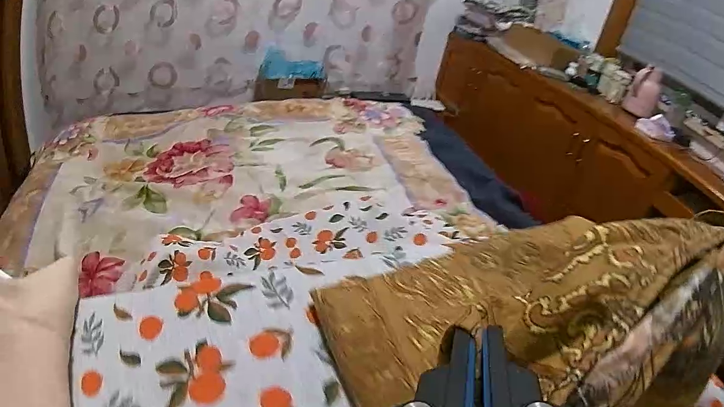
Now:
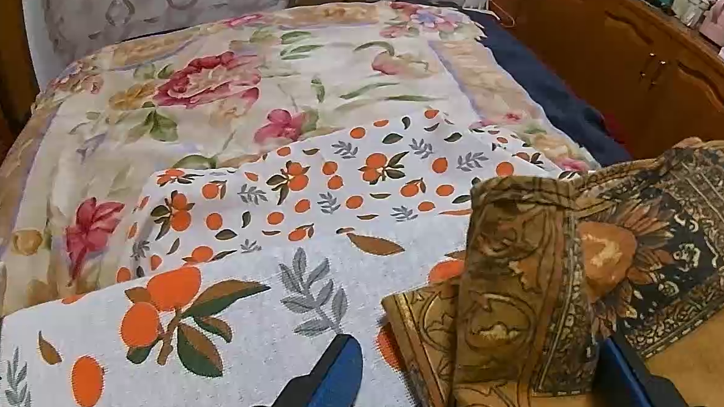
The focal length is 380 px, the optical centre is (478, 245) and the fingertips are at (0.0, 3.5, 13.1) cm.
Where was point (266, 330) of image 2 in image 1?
[253, 305]
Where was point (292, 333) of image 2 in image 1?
[266, 306]
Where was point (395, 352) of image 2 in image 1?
[314, 317]
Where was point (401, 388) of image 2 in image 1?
[315, 332]
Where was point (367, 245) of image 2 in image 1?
[308, 272]
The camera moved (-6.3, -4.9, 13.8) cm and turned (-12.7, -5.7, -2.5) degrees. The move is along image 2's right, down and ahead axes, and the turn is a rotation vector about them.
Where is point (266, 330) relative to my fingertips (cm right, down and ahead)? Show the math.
Match in image 1: (253, 305)
Lens distortion: large, but it mostly cancels out here
Corrected for the turn = (253, 305) rotated by (12.7, 5.7, 2.5) degrees = (302, 211)
Disparity in y = 211 - 330 = -119 px
Pixels from centre = 211 - 245 = -34 px
Depth = (focal length * move down - pixels from centre * move ahead) / disparity = (380 * (-4.9) - (-34) * 13.8) / (-119) = (-1862 - (-469.2)) / (-119) = -1392.8 / (-119) = 11.7 cm
Right of the camera ≈ -7.5 cm
Down from the camera ≈ 3.0 cm
Offset = (right, down, depth) - fingertips = (-7.5, 3.0, 11.7) - (0.0, 3.5, 13.1) = (-7.5, -0.5, -1.4) cm
Is that point where the fingertips would close? no
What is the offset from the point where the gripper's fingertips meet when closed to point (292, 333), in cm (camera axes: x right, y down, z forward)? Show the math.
Match in image 1: (266, 306)
Lens distortion: large, but it mostly cancels out here
Corrected for the turn = (266, 306) rotated by (12.7, 5.7, 2.5) degrees = (314, 212)
Disparity in y = 212 - 333 = -121 px
Pixels from centre = 212 - 245 = -33 px
Depth = (focal length * move down - pixels from centre * move ahead) / disparity = (380 * (-4.9) - (-33) * 13.8) / (-121) = (-1862 - (-455.4)) / (-121) = -1406.6 / (-121) = 11.6 cm
Right of the camera ≈ -6.4 cm
Down from the camera ≈ 3.0 cm
Offset = (right, down, depth) - fingertips = (-6.4, 3.0, 11.6) - (0.0, 3.5, 13.1) = (-6.4, -0.5, -1.5) cm
Is that point where the fingertips would close? no
